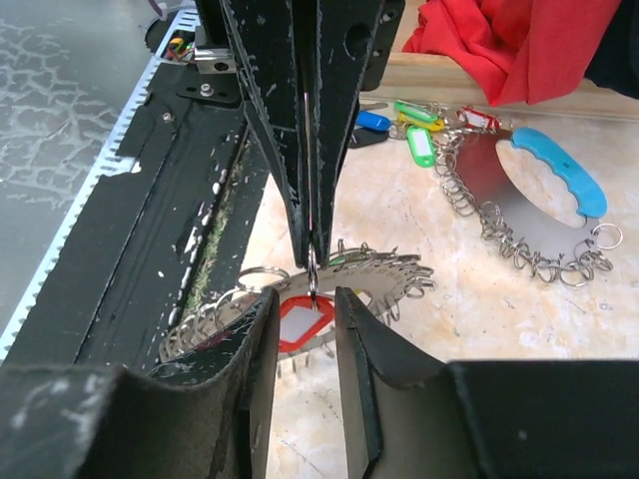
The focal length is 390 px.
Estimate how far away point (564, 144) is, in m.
0.398
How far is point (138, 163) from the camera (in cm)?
37.7
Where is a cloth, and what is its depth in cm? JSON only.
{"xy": [613, 69], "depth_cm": 31.6}
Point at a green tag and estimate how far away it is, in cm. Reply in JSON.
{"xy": [420, 142], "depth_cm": 39.1}
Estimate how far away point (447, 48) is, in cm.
38.1
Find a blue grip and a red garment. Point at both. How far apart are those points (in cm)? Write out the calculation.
Blue grip: pixel (589, 194), depth ≈ 36.8 cm
Red garment: pixel (526, 50), depth ≈ 32.2 cm
Offset in the image plane ≈ 14.2 cm
Depth offset = 36.8 − 32.2 = 4.6 cm
Straight-line distance = √(offset in the image plane² + depth offset²) = √(14.2² + 4.6²) = 14.9 cm
